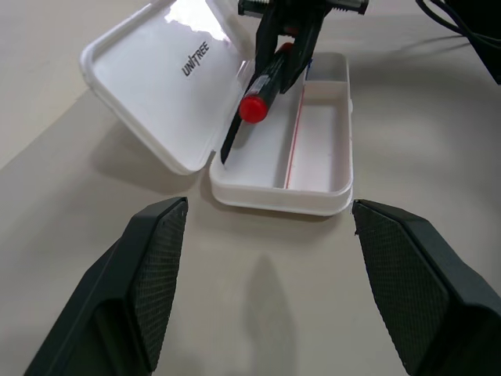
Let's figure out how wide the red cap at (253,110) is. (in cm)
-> 1.9 cm.
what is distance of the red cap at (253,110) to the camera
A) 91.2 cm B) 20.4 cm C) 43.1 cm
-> B) 20.4 cm
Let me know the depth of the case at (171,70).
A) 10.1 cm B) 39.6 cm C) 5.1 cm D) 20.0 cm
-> D) 20.0 cm
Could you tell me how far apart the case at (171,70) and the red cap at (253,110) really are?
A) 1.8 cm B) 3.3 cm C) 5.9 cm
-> C) 5.9 cm
